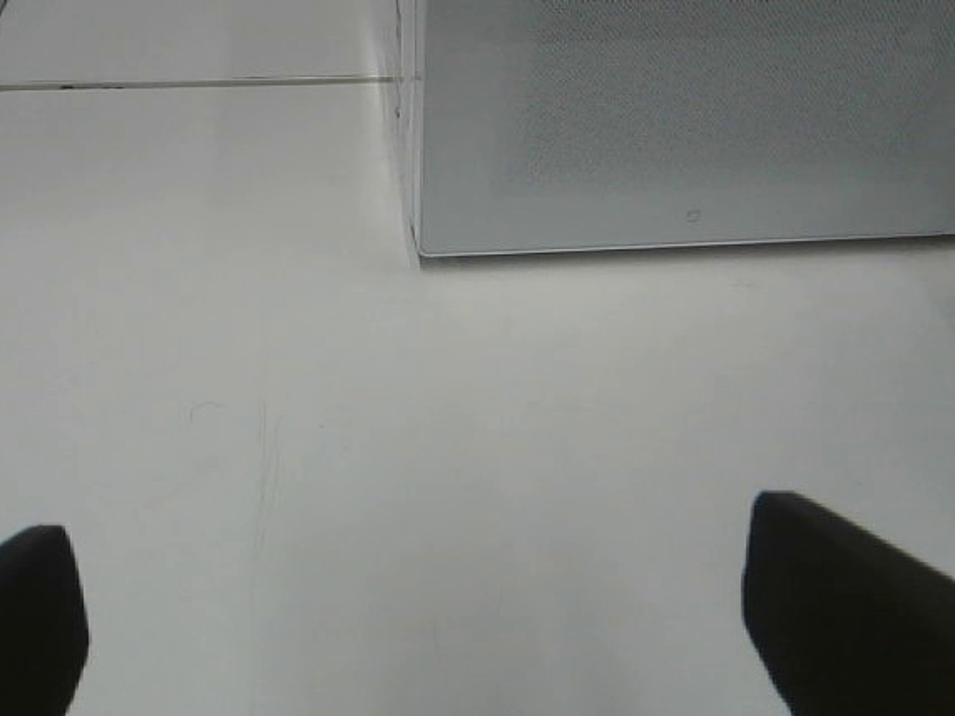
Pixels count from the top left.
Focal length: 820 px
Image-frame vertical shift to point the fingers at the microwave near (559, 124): Up.
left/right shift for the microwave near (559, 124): 0.087 metres right.
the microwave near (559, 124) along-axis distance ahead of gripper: 0.387 metres.
